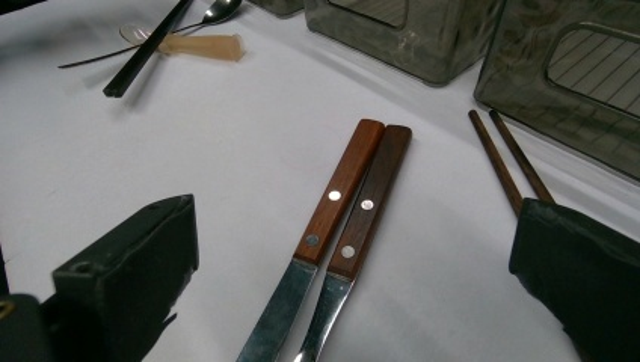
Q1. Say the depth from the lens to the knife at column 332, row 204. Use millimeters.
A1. Around 162 millimeters.

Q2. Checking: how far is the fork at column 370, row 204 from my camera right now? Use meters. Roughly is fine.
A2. Around 0.16 meters.

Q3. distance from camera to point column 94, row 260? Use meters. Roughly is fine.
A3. Roughly 0.06 meters.

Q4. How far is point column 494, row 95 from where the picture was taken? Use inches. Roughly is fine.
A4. 8 inches.

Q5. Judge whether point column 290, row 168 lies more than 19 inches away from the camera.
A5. No.

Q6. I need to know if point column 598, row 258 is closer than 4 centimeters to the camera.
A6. No.

